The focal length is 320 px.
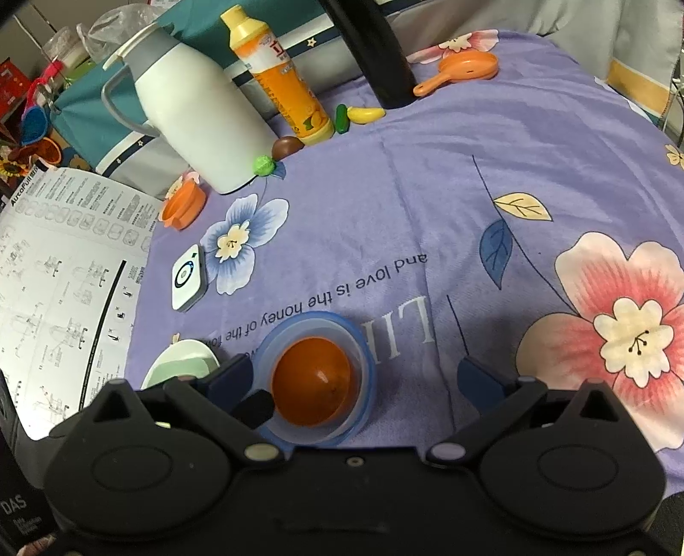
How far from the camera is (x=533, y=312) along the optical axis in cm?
19.9

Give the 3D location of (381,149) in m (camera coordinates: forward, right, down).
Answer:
(0.365, 0.034, -0.163)

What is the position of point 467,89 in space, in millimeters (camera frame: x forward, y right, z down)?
(346, 151, -256)

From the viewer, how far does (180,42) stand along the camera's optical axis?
31.7cm

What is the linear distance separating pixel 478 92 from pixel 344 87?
0.25 metres

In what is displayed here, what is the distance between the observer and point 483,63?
36.9cm

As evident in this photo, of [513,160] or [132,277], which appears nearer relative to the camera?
[513,160]

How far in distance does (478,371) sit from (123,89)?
2.493ft

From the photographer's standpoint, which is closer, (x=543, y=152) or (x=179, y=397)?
(x=179, y=397)

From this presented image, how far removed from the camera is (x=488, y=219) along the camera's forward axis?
25.2 cm

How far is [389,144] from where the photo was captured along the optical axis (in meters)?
0.36

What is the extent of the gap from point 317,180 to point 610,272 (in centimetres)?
34.1

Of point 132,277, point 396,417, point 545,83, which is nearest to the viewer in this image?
point 396,417

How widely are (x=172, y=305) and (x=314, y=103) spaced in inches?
13.46

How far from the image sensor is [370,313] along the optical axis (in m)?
0.26

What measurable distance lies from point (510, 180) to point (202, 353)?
1.163 feet

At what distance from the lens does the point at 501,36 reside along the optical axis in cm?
37.1

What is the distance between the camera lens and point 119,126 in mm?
513

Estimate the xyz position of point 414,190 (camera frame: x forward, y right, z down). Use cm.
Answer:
(30.8, 6.1, -9.3)

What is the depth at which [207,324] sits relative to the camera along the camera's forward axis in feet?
1.16

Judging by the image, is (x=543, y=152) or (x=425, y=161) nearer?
(x=543, y=152)

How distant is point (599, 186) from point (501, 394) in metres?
0.24

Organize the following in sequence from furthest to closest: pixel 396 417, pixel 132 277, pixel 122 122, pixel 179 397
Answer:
pixel 132 277 → pixel 122 122 → pixel 396 417 → pixel 179 397
